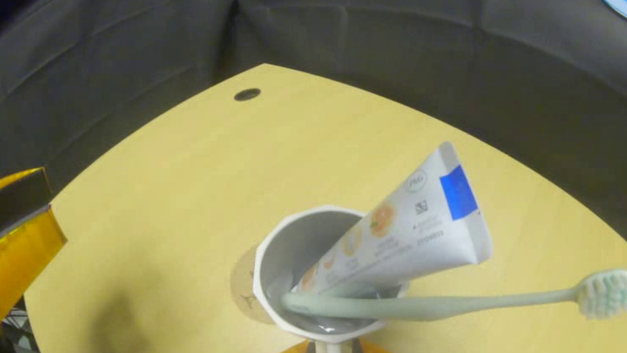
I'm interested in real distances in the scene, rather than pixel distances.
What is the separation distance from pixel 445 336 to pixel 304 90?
0.51 meters

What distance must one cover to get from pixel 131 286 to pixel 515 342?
0.41m

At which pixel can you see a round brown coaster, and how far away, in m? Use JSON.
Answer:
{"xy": [242, 291], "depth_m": 0.236}

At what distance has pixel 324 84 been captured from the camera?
543 mm

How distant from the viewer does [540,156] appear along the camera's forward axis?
0.36 m

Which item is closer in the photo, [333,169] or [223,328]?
[223,328]

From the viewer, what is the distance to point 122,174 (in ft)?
1.37

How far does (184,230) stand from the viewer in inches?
11.96

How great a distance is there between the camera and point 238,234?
289 mm

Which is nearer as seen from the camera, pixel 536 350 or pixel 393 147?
pixel 536 350

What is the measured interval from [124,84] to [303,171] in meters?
0.77

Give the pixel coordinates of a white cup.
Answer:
(288, 259)

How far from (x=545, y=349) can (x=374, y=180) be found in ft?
0.92

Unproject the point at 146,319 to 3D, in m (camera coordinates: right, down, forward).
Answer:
(-0.186, 0.160, 0.221)

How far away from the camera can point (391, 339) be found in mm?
181

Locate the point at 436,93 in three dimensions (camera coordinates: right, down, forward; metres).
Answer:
(0.225, -0.192, 0.476)

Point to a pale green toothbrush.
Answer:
[467, 304]

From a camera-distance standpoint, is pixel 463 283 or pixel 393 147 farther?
pixel 393 147

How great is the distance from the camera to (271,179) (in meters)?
0.35

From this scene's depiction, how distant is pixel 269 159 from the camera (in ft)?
1.24

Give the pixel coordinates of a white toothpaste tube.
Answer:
[412,232]
